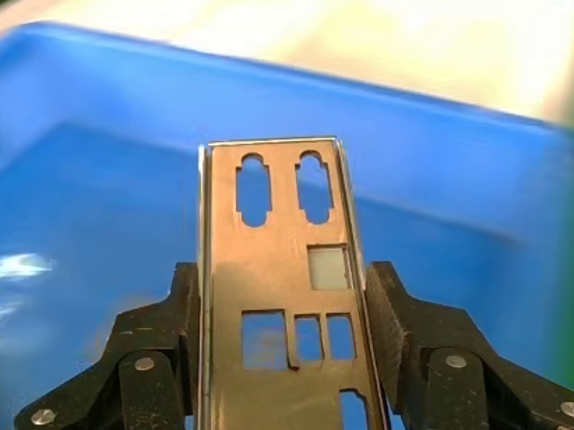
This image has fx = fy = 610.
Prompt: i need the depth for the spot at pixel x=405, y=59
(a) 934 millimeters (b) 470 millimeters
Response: b

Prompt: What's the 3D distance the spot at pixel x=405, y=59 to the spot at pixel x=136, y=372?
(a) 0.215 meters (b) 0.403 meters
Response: b

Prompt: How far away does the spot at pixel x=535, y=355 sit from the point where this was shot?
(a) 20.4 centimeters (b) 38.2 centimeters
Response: a

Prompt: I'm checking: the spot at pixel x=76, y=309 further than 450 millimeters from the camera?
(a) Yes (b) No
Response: b

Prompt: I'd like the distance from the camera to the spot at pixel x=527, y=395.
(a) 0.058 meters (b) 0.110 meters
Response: b

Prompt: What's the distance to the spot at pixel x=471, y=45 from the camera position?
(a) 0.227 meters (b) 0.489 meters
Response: b

